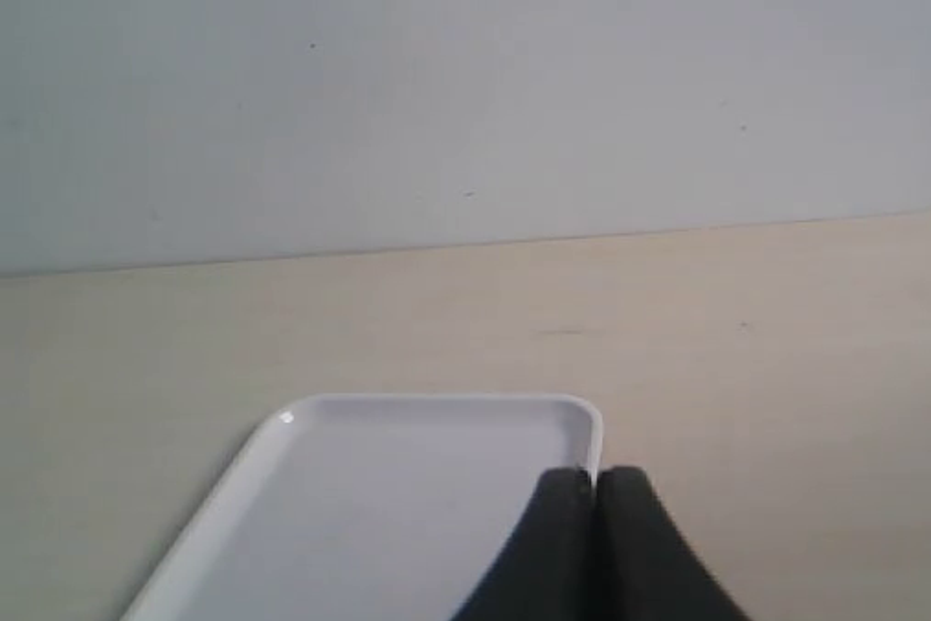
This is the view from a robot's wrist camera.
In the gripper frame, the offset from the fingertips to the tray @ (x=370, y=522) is 0.10 meters left, 0.19 meters down and 0.28 meters forward.
